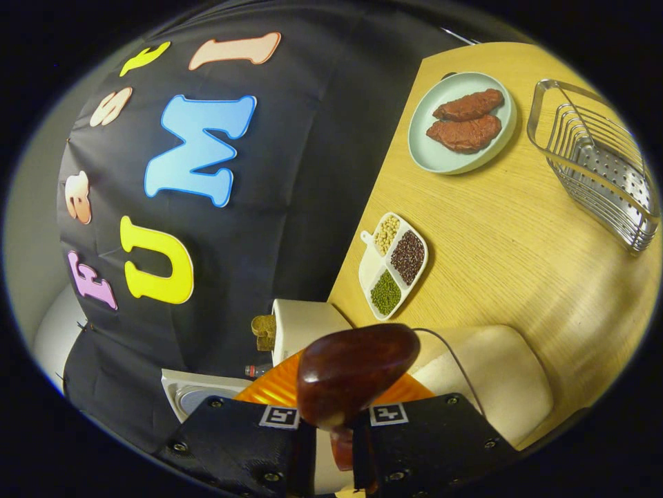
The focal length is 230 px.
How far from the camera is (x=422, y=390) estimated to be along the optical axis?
0.080m

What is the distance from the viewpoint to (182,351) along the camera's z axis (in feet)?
2.282

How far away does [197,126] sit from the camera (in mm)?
429

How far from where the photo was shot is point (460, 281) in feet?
0.740

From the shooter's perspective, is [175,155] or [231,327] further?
[231,327]

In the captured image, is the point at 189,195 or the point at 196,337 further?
the point at 196,337

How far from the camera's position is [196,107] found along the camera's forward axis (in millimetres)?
399

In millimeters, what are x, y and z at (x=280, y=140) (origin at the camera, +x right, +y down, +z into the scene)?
(-126, -305, 484)

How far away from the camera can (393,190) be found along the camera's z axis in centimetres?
41.1

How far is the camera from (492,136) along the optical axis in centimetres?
17.1

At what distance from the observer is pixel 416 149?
0.299 meters

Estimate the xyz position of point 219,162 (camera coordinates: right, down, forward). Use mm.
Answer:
(-292, -258, 488)

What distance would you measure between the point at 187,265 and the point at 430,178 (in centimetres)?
67.5

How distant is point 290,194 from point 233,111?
0.307 m

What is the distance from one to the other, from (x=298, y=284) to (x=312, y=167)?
1.277 feet

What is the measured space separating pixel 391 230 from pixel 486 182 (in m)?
0.187

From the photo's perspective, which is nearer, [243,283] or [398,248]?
[398,248]

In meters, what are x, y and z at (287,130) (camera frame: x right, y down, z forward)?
(-0.108, -0.333, 0.472)

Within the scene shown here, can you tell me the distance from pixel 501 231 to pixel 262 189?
52.4 cm

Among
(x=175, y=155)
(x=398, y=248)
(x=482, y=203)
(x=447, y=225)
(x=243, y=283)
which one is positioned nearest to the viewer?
(x=482, y=203)

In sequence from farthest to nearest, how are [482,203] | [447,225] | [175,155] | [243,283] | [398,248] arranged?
[243,283]
[175,155]
[398,248]
[447,225]
[482,203]

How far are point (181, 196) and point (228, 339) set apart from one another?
0.596 m

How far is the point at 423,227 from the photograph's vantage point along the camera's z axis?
31.1 centimetres
